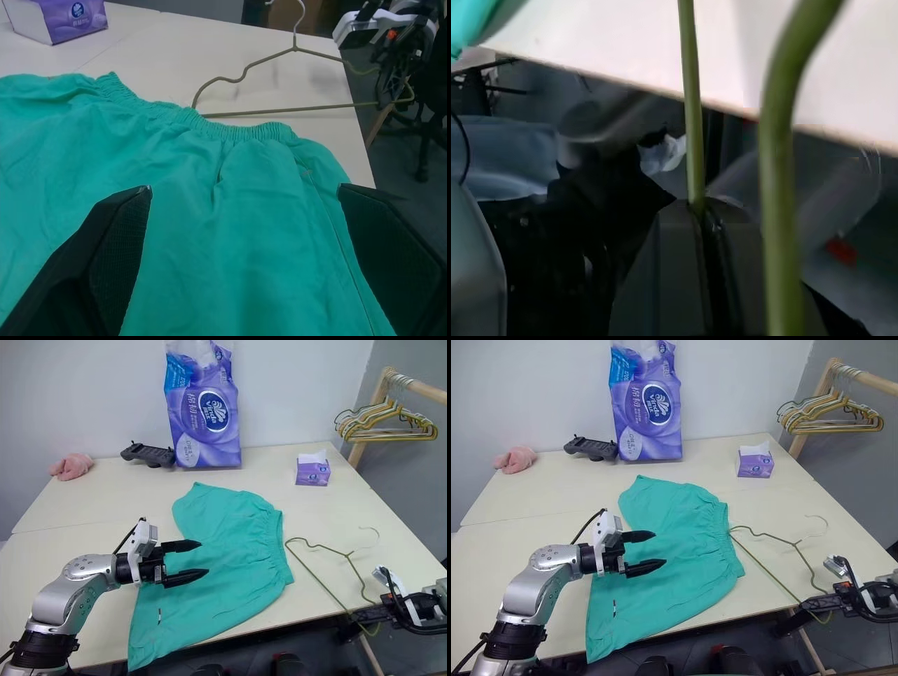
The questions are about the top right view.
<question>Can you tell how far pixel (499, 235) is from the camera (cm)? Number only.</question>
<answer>29.6</answer>
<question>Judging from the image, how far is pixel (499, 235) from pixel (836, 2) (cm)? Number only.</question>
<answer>28.9</answer>
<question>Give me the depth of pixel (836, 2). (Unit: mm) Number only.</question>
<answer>64</answer>
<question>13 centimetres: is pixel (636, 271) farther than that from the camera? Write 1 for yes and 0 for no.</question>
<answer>0</answer>
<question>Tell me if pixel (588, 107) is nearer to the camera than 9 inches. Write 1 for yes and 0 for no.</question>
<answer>0</answer>
